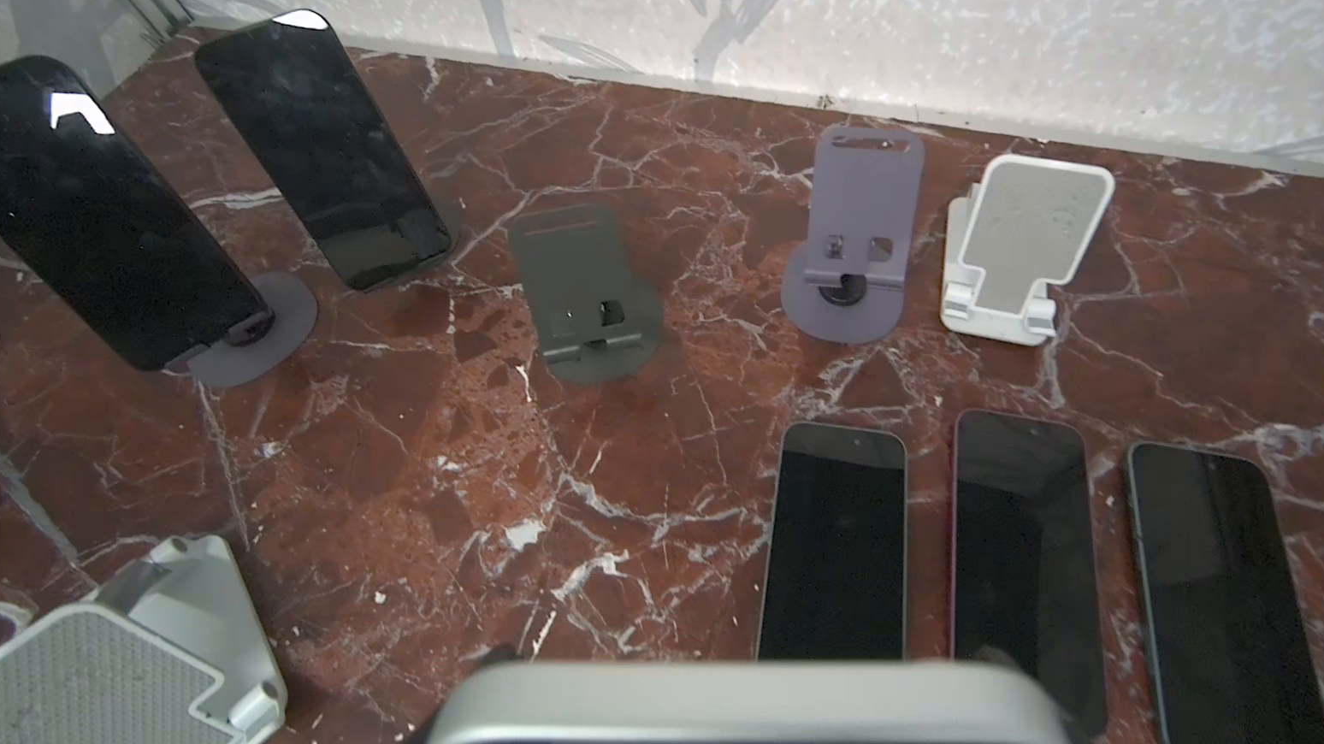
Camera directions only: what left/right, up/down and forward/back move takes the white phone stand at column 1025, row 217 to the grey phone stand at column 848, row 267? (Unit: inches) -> left by 3.9 inches / down by 1.0 inches / forward by 0.5 inches
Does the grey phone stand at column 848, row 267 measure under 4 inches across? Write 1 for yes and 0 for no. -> 1
